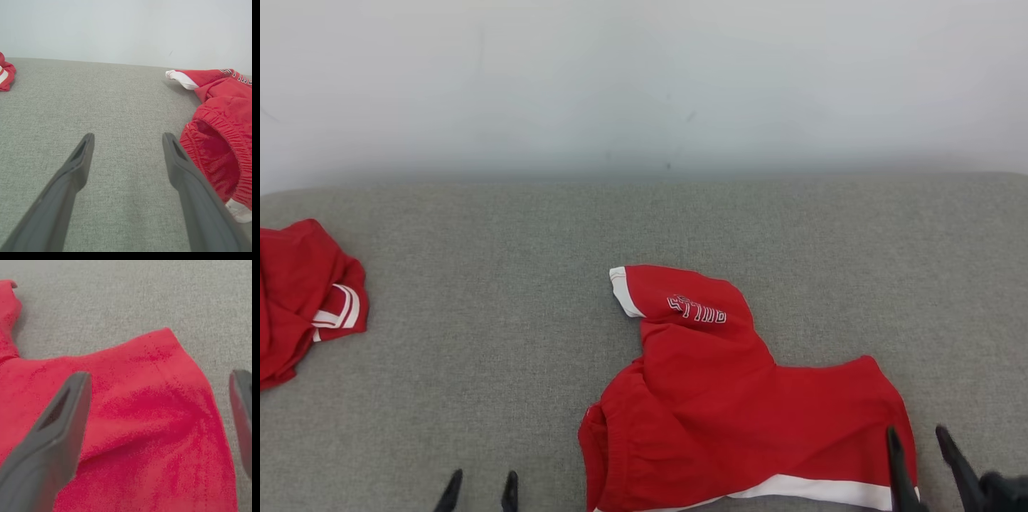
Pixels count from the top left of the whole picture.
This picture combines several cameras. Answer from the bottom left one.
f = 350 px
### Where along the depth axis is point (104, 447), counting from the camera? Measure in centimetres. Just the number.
16.2

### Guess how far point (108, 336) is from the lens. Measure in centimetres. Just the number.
24.4

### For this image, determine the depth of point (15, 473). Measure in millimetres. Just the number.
79

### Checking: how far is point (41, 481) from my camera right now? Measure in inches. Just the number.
3.1

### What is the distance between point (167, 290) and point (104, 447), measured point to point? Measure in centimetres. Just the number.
16.0

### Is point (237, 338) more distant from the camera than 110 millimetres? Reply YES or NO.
YES

